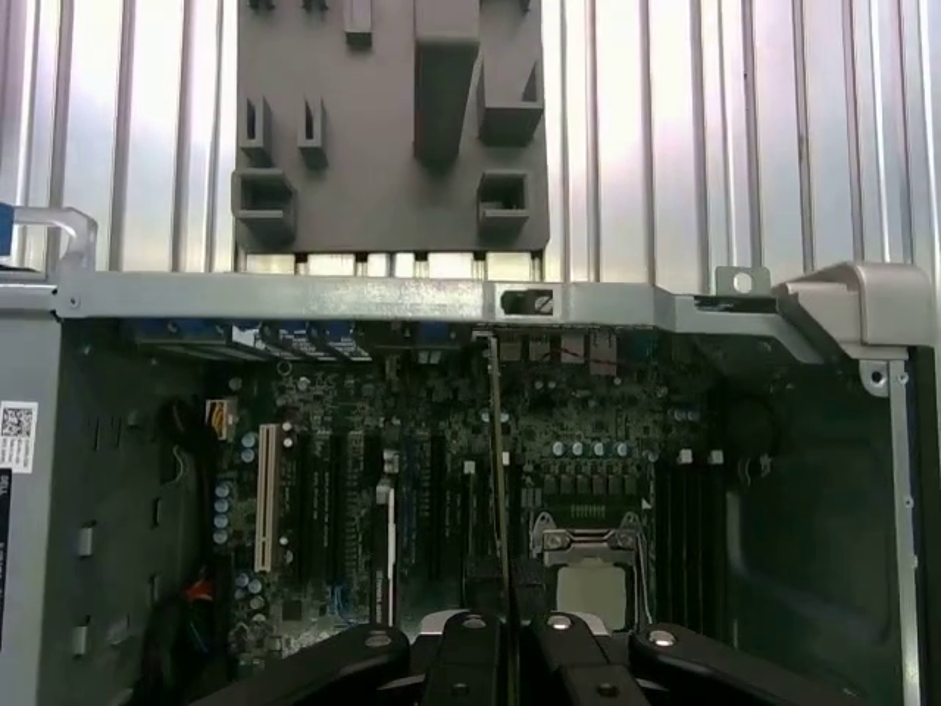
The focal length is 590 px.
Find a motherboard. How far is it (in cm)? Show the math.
Location: (355, 503)
Endpoints: (212, 520), (651, 474)
Apparent size = √((651 - 212)² + (520 - 474)²) = 441 px
Physical size ≈ 27.2 cm
Depth = focal length · physical size / apparent size = 590 · 27.2 / 441 = 36.4 cm
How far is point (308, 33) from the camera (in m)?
0.391
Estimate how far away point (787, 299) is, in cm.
24.3
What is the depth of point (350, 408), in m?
0.363
